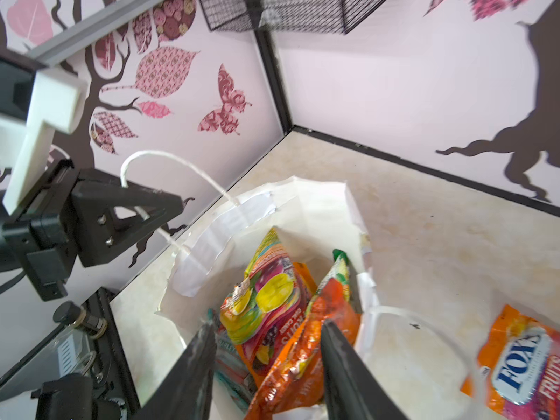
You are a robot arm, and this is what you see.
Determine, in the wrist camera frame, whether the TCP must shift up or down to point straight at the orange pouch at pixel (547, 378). down
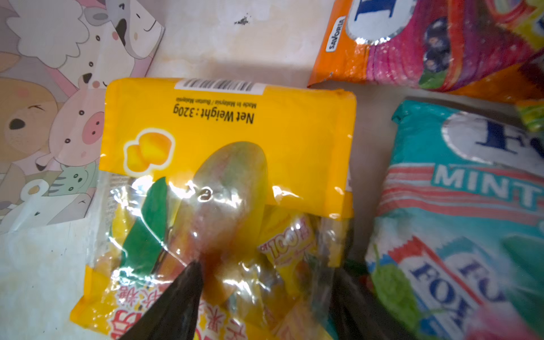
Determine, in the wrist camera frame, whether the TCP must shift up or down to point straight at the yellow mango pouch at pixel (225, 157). up
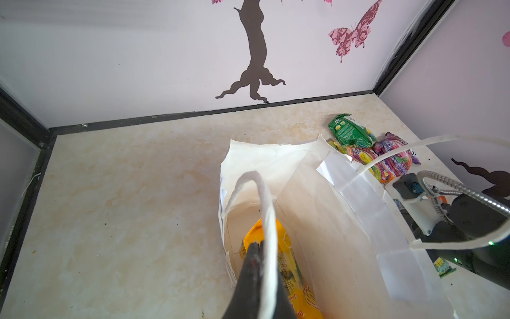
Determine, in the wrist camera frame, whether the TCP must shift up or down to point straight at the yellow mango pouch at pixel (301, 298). down
